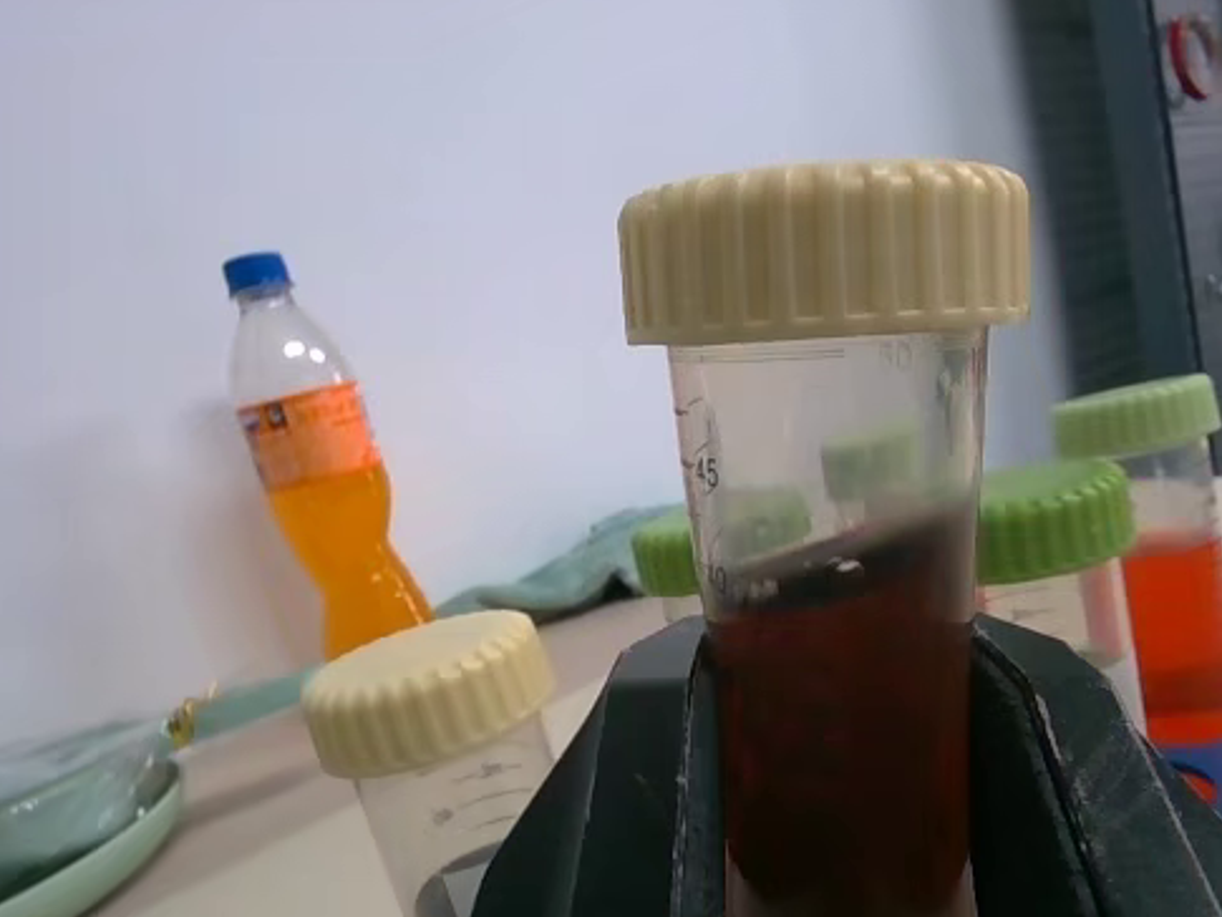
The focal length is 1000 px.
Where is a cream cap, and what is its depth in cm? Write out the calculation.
Position in the image: (416, 696)
Opposite edges: (310, 734), (544, 656)
Apparent size = √((544 - 310)² + (734 - 656)²) = 247 px
True size ≈ 3.4 cm
Depth = focal length · true size / apparent size = 1000 · 3.4 / 247 = 13.8 cm
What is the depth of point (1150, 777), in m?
0.07
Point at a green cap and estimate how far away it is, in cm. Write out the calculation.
Position in the image: (1155, 416)
Opposite edges: (1057, 436), (1217, 403)
Apparent size = √((1217 - 1057)² + (436 - 403)²) = 163 px
True size ≈ 3.3 cm
Depth = focal length · true size / apparent size = 1000 · 3.3 / 163 = 20.2 cm
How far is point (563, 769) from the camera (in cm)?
7.2
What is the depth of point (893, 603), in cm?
7.7
